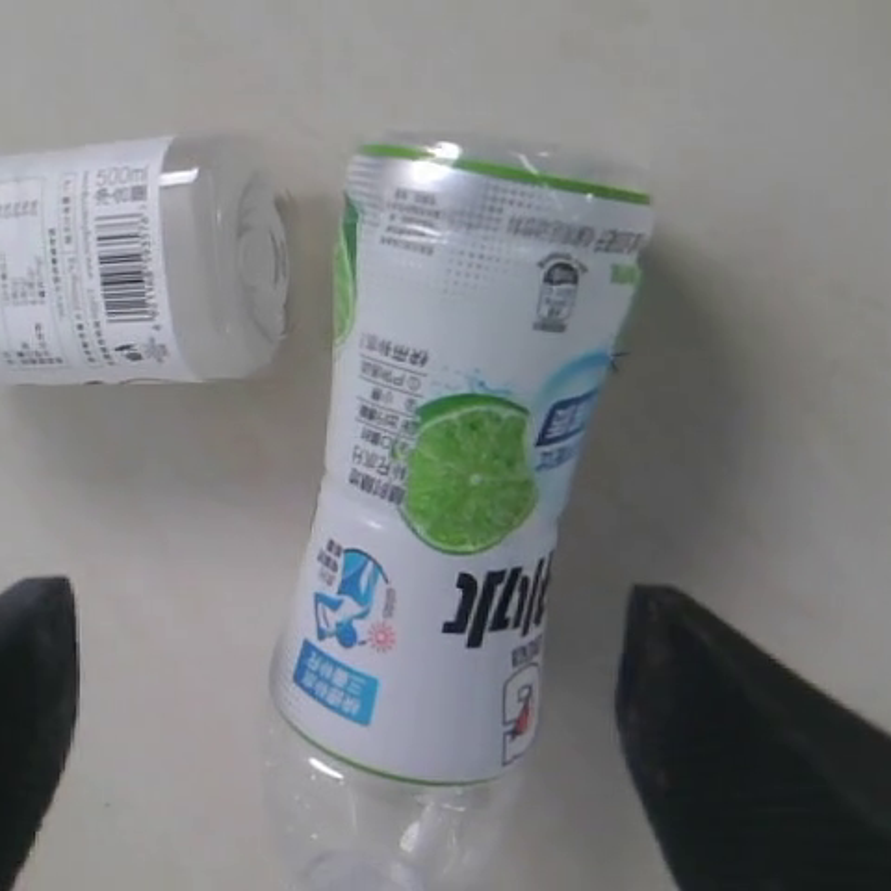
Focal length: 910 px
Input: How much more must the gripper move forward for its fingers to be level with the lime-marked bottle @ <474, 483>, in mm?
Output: Roughly 75 mm ahead of the tips.
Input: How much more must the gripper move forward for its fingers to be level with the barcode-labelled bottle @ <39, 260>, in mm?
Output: Roughly 119 mm ahead of the tips.
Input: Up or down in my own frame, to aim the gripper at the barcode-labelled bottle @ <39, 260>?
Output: Go up.
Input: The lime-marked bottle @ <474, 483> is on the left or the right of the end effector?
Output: Right, as far as I can tell.
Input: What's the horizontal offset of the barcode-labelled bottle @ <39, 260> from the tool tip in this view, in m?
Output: My estimate is 0.077 m to the left.
